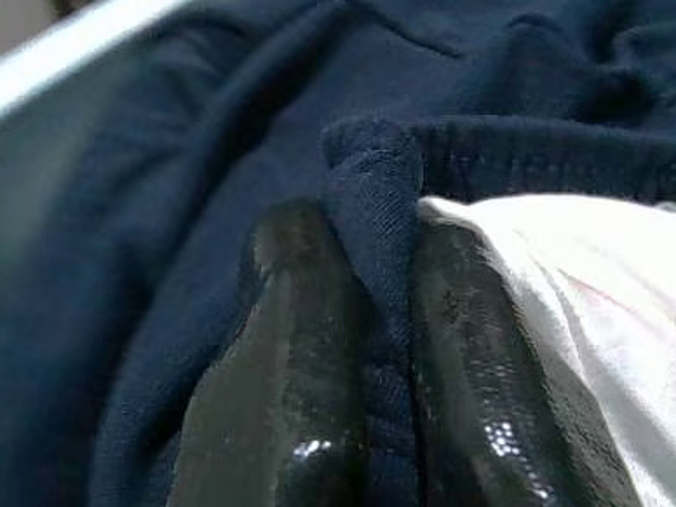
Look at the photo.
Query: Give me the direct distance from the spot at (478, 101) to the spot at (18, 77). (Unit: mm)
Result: 194 mm.
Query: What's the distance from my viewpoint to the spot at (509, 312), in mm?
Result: 70 mm.
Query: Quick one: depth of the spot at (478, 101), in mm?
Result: 143 mm.
